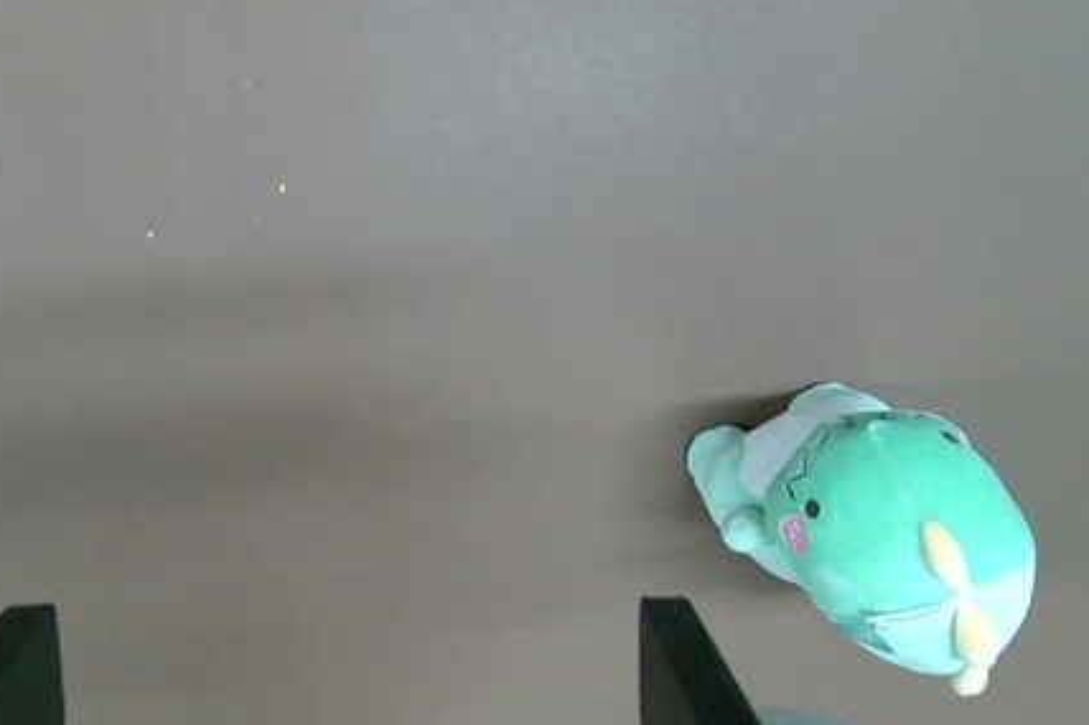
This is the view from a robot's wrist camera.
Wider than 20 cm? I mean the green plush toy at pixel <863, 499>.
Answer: No.
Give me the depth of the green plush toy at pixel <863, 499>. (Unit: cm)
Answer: Depth: 41.4 cm.
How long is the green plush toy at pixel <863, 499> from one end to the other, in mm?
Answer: I'd say 146 mm.
